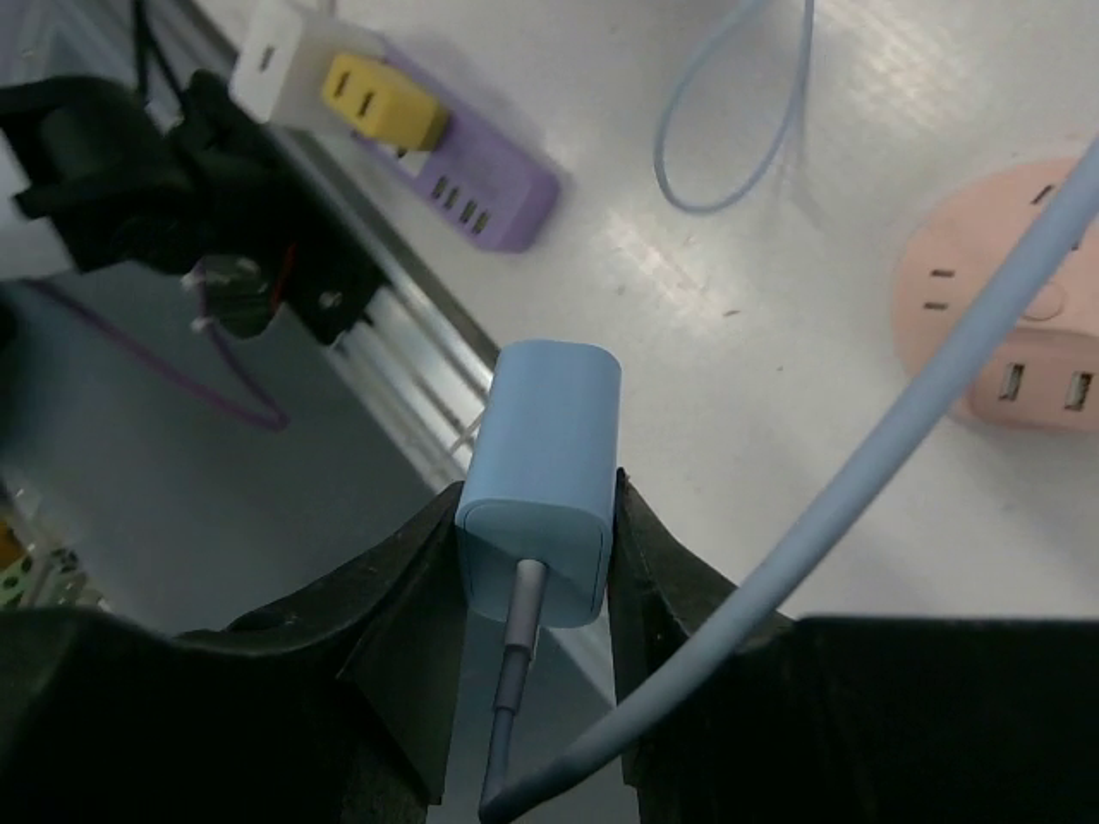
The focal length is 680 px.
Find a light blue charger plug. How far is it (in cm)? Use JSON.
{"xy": [541, 438], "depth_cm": 12.3}
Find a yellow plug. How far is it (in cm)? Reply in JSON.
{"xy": [387, 100], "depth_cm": 30.6}
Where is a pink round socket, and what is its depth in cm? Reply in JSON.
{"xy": [1050, 357], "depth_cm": 20.9}
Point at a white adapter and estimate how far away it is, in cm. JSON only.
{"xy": [275, 60], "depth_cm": 31.6}
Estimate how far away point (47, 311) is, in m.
0.601
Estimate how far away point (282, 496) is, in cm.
50.3
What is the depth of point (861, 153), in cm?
28.7
